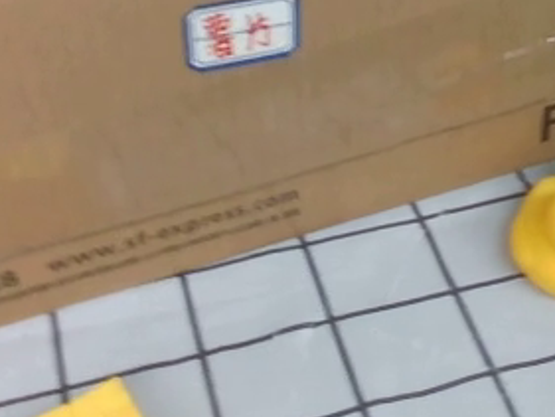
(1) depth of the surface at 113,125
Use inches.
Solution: 15.7 inches or so.
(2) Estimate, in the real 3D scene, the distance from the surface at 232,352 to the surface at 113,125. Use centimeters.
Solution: Around 9.6 centimeters, point to point.
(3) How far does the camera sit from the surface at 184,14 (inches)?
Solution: I'd estimate 14.8 inches.
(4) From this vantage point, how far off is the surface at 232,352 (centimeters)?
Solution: I'd estimate 43.7 centimeters.
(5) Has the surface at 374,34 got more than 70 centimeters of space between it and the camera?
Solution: No
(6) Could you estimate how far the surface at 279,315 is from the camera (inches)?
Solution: The camera is 17.6 inches from the surface at 279,315.
